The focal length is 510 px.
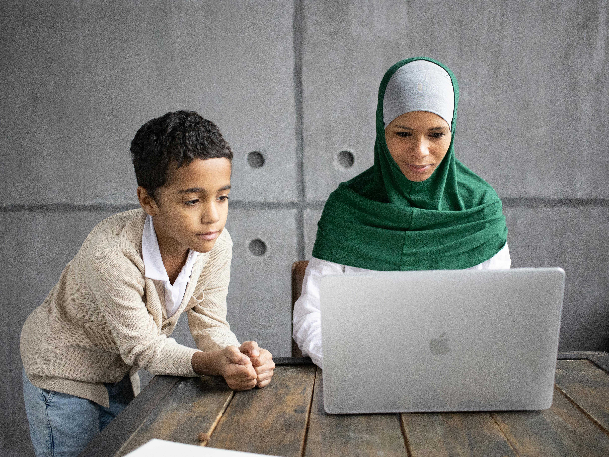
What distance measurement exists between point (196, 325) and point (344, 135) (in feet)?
4.27

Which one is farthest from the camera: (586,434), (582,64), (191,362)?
(582,64)

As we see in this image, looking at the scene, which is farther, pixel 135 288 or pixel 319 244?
pixel 319 244

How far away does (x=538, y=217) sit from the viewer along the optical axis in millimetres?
2368

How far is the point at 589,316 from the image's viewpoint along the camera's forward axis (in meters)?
2.40

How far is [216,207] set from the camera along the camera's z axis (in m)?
1.10

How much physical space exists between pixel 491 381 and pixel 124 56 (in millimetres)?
2148

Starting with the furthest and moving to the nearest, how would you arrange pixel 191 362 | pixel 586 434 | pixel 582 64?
1. pixel 582 64
2. pixel 191 362
3. pixel 586 434

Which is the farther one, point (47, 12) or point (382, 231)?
point (47, 12)

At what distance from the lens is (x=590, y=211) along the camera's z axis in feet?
7.74

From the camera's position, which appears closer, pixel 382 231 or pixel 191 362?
pixel 191 362

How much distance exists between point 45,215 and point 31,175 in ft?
0.64

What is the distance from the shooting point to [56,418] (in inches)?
49.4

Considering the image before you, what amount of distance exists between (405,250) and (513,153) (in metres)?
1.21

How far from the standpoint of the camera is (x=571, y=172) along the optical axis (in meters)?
2.34

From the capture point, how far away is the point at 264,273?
2429mm

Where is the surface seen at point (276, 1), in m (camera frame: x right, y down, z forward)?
(-0.13, -1.03, 2.31)

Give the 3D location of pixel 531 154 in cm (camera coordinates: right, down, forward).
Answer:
(104, -34, 234)

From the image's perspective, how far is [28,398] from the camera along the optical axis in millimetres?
1310

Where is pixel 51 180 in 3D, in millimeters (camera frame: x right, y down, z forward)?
(-1177, -223, 2367)

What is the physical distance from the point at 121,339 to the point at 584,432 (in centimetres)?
90

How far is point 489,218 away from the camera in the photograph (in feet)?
4.83

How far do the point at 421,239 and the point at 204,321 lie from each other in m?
0.63
